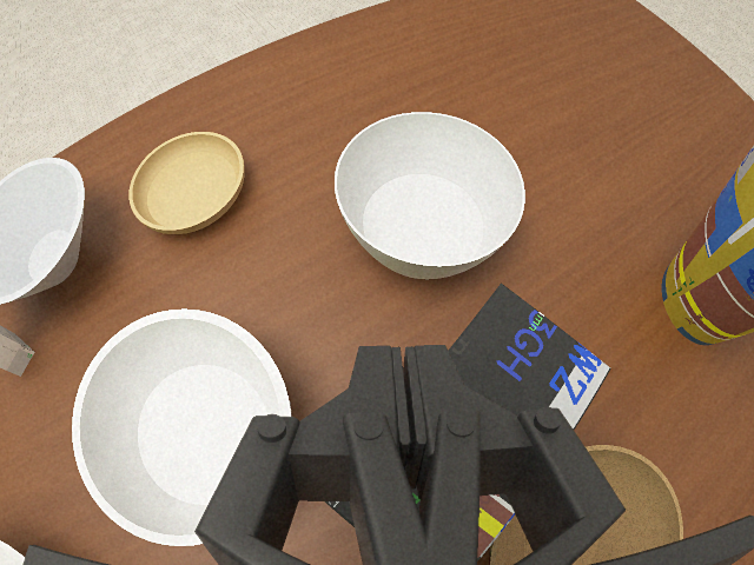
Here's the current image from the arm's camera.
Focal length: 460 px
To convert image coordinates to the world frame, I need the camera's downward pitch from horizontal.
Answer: 65°
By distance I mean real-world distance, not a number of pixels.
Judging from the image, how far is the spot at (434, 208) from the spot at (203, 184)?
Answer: 14.2 centimetres
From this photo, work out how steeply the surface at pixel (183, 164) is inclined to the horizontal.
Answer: 0°
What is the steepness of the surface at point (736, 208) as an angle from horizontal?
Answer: 84°
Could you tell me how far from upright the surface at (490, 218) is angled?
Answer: 22°
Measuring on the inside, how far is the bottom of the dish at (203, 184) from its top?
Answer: 1.2 centimetres
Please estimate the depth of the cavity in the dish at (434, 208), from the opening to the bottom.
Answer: 4.0 centimetres
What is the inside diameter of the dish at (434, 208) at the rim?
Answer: 9.4 centimetres
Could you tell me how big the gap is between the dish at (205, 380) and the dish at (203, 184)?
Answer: 6.4 centimetres
